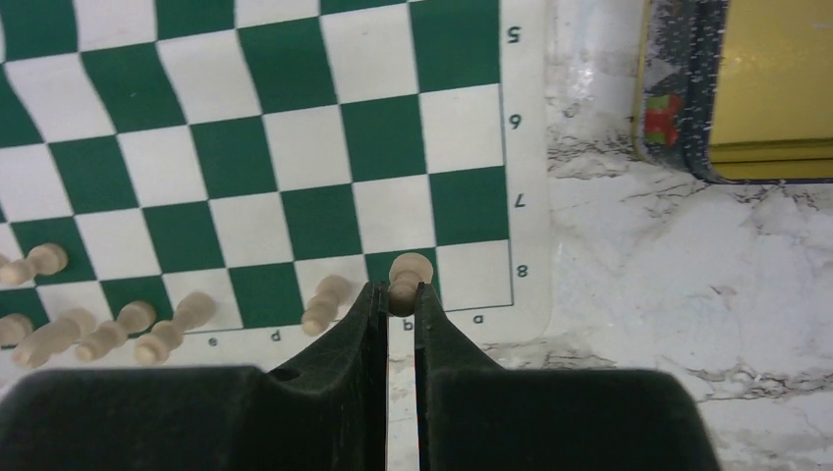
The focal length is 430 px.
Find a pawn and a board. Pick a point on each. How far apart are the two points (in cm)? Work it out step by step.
Pawn: at (160, 340), depth: about 19.1 cm
Board: at (255, 144), depth: about 20.3 cm
Offset across the image: about 9.9 cm
Depth offset = 20.3 - 19.1 = 1.2 cm
Distance = sqrt(offset across the image^2 + depth offset^2) = sqrt(9.9^2 + 1.2^2) = 10.0 cm
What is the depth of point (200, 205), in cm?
21.4
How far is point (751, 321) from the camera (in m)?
0.22
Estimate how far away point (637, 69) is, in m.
0.19
